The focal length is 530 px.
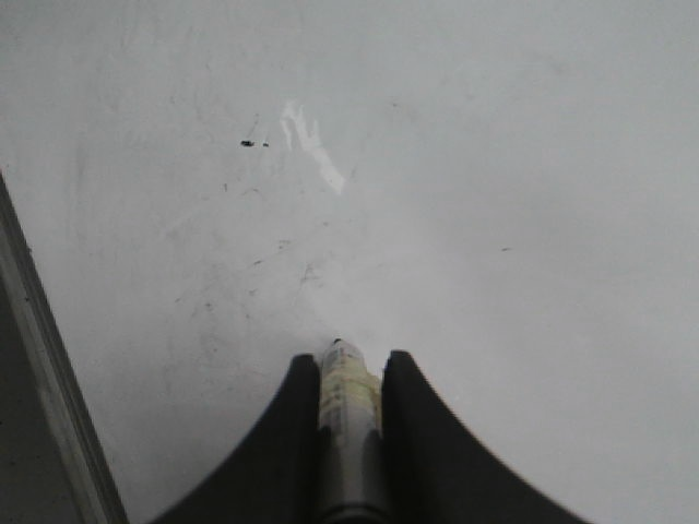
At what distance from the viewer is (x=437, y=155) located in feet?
0.694

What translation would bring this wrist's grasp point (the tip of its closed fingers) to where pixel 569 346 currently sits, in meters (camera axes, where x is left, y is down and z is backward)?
(-0.073, 0.001, -0.068)

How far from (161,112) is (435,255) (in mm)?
149

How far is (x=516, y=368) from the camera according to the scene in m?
0.189

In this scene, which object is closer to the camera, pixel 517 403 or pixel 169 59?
pixel 517 403

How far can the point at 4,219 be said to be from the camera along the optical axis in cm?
27.1

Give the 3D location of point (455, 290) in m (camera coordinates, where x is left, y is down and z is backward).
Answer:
(-0.038, 0.015, -0.200)

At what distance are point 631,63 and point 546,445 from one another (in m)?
0.139

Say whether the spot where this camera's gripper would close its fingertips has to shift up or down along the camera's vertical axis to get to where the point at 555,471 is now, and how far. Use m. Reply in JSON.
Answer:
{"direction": "down", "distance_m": 0.042}

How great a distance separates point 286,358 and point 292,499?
0.150m

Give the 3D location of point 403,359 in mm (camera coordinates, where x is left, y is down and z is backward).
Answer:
(-10, 22, -109)

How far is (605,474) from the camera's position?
0.175 m

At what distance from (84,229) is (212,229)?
0.069m

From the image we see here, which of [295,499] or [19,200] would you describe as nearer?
[295,499]

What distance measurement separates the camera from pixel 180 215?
241mm

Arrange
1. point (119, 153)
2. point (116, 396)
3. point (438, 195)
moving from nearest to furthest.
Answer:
point (438, 195) → point (116, 396) → point (119, 153)

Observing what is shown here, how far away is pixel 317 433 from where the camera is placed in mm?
91

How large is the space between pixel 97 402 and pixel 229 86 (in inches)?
5.99

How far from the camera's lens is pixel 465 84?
0.701 feet

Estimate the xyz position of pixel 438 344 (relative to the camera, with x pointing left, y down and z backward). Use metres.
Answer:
(-0.031, 0.035, -0.198)

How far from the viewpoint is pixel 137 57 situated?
26.7cm

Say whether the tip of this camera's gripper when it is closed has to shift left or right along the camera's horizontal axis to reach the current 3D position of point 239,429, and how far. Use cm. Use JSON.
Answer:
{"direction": "left", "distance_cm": 4.6}

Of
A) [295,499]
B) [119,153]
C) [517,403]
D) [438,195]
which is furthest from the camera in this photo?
[119,153]

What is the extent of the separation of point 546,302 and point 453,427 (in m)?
0.119

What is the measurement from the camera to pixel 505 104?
0.680 ft

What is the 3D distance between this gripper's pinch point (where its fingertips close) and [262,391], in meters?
0.107

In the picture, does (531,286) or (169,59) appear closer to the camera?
(531,286)
